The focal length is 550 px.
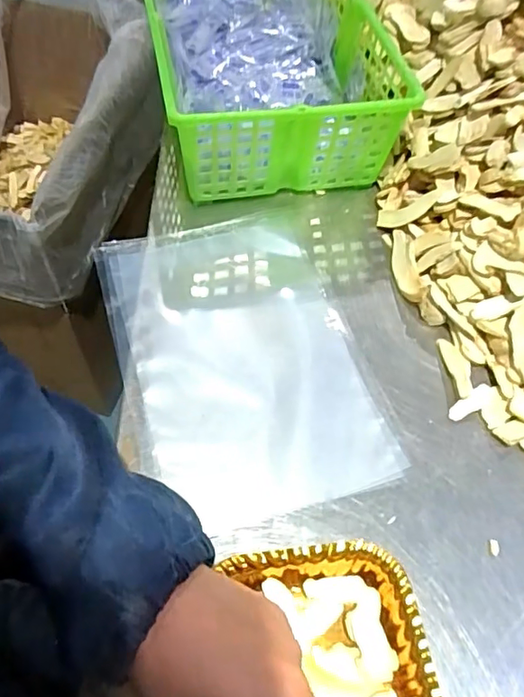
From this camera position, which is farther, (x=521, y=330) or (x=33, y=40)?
(x=33, y=40)

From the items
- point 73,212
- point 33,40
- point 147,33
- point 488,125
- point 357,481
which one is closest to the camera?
point 357,481

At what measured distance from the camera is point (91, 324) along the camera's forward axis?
0.97 metres

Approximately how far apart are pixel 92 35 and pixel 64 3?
0.291 feet

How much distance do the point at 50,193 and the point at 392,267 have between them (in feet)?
1.59

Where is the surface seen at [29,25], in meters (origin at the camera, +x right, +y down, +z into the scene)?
(-0.467, -0.649, 1.059)

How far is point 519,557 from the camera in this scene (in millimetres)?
376

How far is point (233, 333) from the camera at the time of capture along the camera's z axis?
449mm

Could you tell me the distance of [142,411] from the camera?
1.340ft

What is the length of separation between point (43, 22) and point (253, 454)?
1.05m

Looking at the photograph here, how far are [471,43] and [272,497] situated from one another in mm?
433

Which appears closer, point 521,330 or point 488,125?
point 521,330

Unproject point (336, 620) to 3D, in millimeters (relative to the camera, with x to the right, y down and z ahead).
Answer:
(43, 160, 336)

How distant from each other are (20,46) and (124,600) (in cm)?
122.6

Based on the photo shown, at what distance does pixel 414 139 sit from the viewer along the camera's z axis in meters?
0.51

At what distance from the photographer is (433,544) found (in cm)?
37.4

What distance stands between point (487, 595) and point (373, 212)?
1.101 ft

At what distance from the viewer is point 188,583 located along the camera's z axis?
25.9cm

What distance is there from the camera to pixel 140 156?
962 millimetres

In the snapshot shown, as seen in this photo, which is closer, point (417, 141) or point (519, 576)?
point (519, 576)

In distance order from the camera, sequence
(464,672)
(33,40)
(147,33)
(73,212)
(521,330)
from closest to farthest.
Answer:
1. (464,672)
2. (521,330)
3. (73,212)
4. (147,33)
5. (33,40)

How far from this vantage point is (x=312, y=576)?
0.35 m

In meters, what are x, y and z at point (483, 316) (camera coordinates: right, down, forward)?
(0.174, -0.026, 0.449)
